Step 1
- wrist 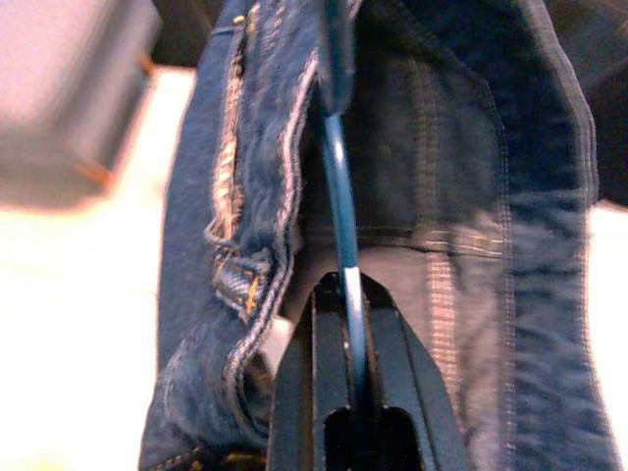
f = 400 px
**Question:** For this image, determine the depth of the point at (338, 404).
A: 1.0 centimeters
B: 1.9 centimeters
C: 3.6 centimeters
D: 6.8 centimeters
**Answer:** D

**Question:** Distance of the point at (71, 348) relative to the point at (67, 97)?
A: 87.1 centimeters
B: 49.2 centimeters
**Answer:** B

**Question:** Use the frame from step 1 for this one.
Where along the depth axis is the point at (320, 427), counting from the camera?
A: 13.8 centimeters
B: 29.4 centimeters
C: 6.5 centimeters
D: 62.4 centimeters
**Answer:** C

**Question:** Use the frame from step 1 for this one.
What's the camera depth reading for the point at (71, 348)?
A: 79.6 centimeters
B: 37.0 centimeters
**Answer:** A

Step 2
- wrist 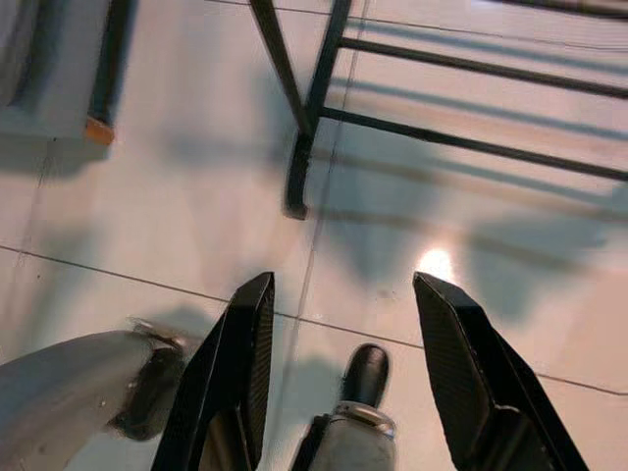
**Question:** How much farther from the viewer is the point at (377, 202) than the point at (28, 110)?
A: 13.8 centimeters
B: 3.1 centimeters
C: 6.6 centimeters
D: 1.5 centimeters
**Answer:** A

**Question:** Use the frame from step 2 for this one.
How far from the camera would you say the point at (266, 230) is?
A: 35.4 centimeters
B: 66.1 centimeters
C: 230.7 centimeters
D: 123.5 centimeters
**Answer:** B

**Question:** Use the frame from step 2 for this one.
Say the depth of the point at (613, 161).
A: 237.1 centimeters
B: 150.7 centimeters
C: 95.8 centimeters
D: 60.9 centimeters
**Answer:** D

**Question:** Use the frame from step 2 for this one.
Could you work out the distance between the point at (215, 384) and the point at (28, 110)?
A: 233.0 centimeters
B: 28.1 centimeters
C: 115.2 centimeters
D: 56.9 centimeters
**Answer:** D

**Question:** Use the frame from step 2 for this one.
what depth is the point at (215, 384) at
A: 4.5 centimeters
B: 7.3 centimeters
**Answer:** B

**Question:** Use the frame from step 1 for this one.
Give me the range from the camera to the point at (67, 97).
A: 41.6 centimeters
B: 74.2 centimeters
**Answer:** B

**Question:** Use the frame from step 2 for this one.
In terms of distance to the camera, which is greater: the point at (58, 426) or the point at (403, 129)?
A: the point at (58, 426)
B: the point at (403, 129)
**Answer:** B

